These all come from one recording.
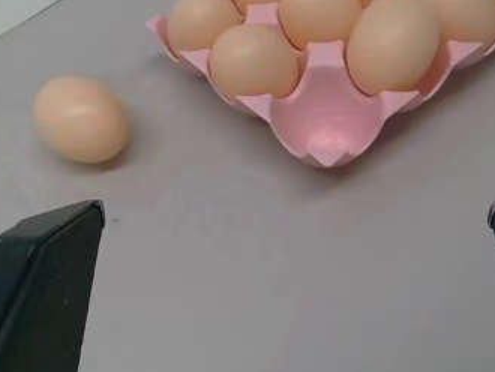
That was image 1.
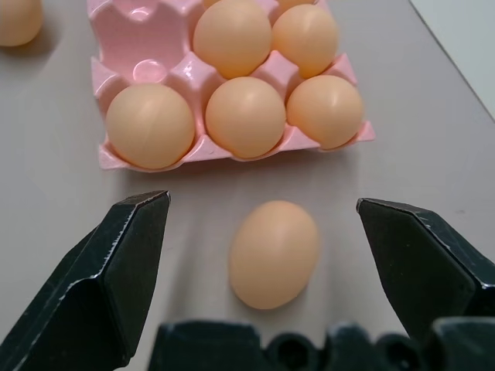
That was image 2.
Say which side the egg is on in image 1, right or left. Left
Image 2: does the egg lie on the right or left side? Left
